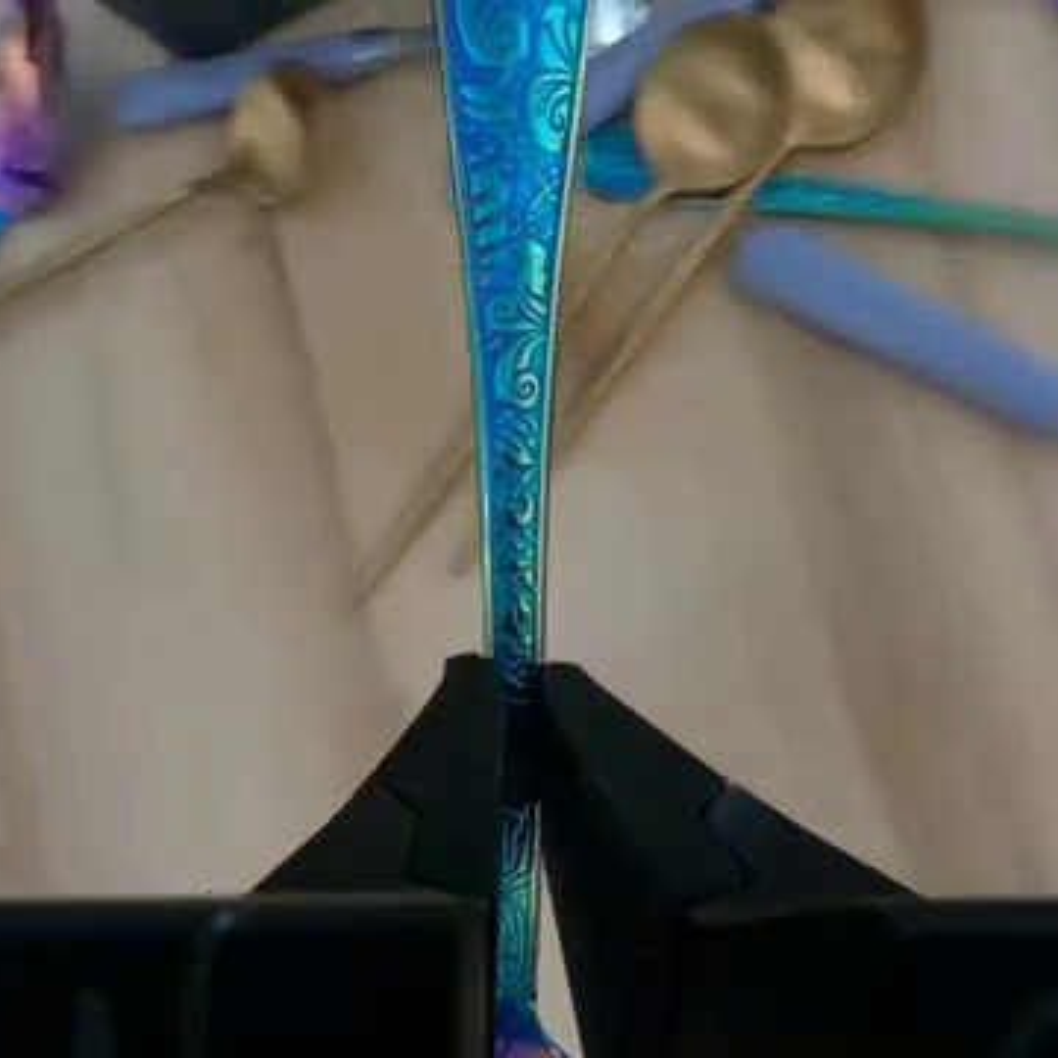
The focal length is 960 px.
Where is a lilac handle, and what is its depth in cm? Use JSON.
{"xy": [794, 274], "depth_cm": 23.2}
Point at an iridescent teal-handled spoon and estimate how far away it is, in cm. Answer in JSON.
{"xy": [489, 60], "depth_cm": 9.1}
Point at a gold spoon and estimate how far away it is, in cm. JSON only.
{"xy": [274, 116], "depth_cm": 26.7}
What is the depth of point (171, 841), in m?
0.278
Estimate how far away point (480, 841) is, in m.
0.066
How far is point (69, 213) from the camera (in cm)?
30.7
